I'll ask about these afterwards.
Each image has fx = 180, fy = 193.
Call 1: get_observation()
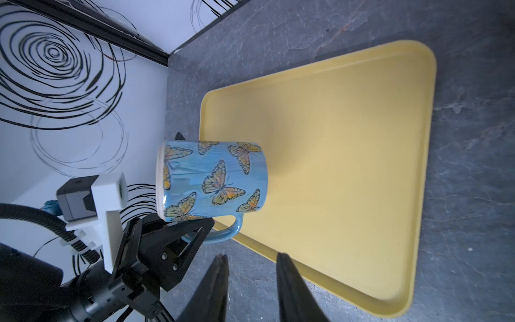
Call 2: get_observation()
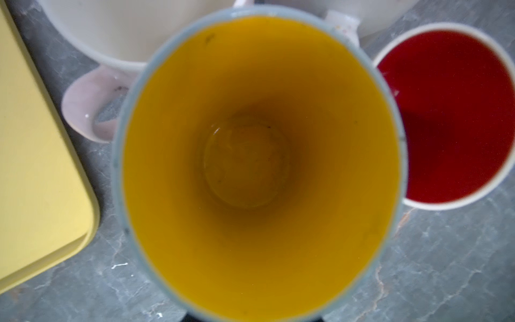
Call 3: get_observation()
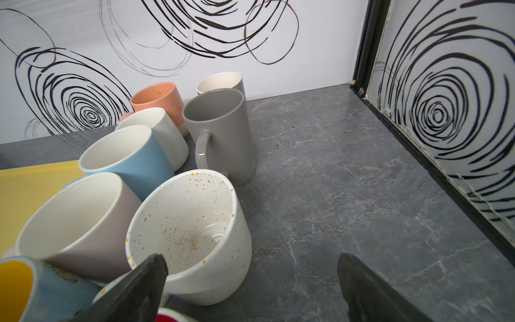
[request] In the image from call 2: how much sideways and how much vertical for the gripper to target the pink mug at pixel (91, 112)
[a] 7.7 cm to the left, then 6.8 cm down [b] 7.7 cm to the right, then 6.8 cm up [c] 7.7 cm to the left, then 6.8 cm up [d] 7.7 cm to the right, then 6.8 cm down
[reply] c
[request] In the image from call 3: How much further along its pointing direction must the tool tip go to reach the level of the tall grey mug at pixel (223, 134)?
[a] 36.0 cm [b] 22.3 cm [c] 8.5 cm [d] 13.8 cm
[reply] d
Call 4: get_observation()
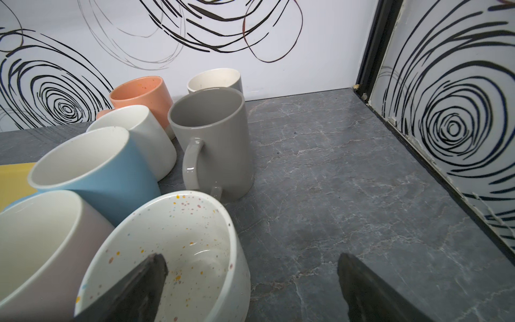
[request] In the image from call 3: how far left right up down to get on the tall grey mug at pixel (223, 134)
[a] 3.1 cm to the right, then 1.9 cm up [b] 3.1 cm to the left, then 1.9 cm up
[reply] b
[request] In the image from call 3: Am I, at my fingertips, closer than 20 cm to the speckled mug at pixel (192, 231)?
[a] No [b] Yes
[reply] b
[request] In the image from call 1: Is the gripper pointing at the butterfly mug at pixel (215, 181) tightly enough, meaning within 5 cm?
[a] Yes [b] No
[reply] a
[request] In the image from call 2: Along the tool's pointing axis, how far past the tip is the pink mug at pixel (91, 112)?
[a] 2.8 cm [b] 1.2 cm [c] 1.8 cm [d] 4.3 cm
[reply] a
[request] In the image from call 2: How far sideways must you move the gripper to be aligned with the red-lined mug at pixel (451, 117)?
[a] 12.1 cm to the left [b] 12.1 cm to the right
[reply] b
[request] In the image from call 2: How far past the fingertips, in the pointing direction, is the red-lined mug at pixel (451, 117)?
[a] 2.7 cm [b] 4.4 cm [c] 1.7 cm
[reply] b
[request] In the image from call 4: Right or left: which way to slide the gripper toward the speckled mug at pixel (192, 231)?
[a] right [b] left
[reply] b
